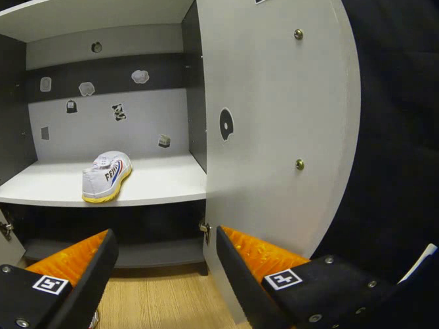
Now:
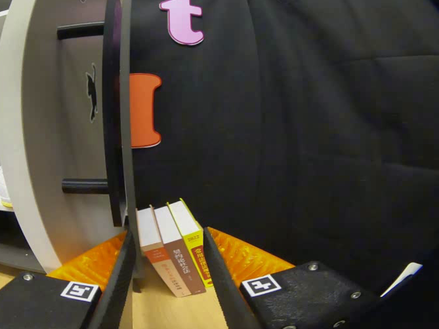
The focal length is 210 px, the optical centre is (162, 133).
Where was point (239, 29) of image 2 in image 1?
hidden
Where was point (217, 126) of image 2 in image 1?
hidden
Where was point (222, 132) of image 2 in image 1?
hidden
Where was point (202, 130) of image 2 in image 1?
hidden
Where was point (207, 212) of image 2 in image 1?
hidden
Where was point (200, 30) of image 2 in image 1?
hidden
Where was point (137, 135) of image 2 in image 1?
hidden
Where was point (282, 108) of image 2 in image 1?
hidden
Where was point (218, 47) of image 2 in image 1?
hidden
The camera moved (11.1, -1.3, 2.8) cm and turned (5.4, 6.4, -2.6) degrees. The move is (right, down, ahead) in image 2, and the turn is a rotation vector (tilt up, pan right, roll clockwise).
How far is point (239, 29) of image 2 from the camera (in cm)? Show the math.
In image 1: hidden, so can't triangulate
Depth by eye ≈ 85.6 cm
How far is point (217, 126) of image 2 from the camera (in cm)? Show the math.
In image 1: hidden, so can't triangulate
Depth by eye ≈ 83.3 cm
